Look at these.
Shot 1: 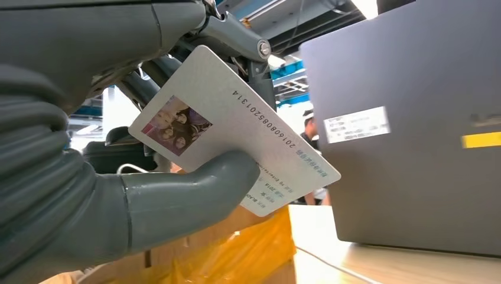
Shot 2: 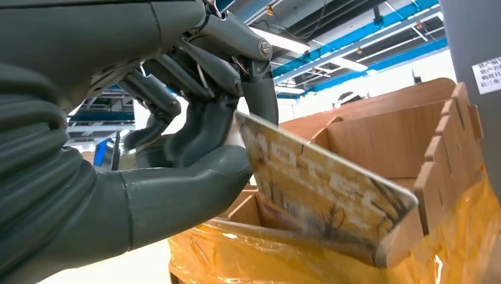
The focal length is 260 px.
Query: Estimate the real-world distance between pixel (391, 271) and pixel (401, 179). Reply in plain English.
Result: Roughly 119 mm.
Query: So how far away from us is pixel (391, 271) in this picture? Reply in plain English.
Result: About 71 mm from the camera.
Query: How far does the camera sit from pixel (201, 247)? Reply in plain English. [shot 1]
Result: Close to 146 mm.
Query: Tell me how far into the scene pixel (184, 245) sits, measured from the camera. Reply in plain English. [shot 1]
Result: 138 mm.
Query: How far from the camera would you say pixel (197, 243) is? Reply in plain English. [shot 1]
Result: The depth is 144 mm.
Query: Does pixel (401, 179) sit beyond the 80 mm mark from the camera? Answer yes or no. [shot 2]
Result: Yes.
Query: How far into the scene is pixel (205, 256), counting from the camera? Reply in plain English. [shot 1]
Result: Approximately 147 mm.
